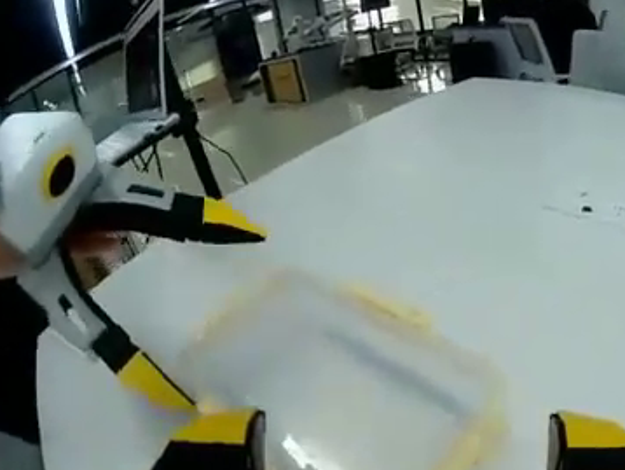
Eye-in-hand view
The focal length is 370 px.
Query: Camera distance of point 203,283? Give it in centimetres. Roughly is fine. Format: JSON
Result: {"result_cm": 41}
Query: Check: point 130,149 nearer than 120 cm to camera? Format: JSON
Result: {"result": true}
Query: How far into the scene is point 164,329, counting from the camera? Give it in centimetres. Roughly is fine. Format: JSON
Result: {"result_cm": 36}
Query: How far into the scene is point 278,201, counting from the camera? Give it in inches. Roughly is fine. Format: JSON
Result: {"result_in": 21}
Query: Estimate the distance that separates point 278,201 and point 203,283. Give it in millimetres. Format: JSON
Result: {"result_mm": 178}
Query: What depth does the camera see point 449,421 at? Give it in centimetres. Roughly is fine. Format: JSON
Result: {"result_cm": 19}
